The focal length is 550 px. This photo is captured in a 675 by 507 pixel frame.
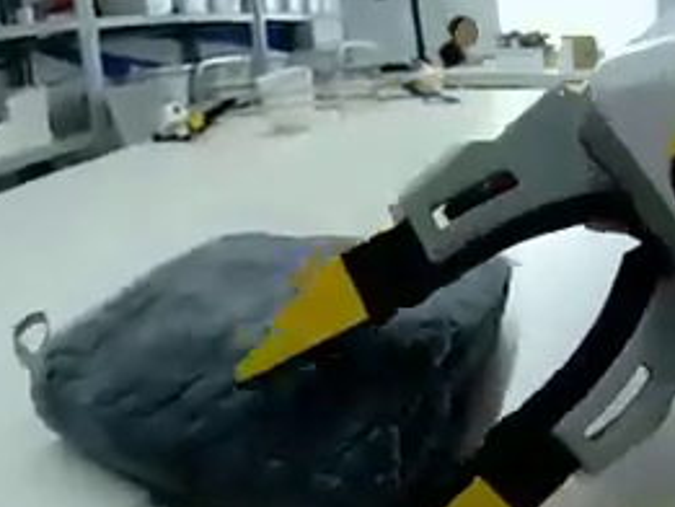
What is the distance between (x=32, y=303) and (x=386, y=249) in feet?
1.136

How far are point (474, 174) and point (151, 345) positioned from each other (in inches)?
5.57

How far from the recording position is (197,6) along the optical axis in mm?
3086

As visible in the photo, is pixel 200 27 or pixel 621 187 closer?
pixel 621 187

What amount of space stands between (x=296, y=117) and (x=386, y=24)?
5.160 m

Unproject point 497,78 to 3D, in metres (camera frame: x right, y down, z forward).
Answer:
(0.939, -1.012, 2.985)

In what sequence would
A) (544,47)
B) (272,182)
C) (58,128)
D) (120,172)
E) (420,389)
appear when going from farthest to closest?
(544,47) > (58,128) > (120,172) > (272,182) > (420,389)

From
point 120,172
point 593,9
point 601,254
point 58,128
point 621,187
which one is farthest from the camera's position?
point 593,9

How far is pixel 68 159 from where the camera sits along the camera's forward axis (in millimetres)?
2669

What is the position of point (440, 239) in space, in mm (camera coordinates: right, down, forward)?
(30, -4, 155)

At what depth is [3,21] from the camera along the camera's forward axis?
7.953 ft

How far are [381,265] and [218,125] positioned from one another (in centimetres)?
142.0

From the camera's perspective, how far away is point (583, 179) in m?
0.142

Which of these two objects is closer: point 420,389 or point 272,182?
point 420,389

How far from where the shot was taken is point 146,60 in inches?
138.05

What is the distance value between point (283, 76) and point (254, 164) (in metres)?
0.351

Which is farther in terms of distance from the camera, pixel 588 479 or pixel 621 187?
pixel 588 479

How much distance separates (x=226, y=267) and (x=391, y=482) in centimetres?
15.0

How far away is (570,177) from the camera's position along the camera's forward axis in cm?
14.4

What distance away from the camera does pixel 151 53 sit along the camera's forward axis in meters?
3.540

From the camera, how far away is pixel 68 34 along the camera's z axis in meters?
2.725

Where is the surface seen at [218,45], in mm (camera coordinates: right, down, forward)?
(-911, -1662, 4069)

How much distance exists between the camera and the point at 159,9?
2.812m
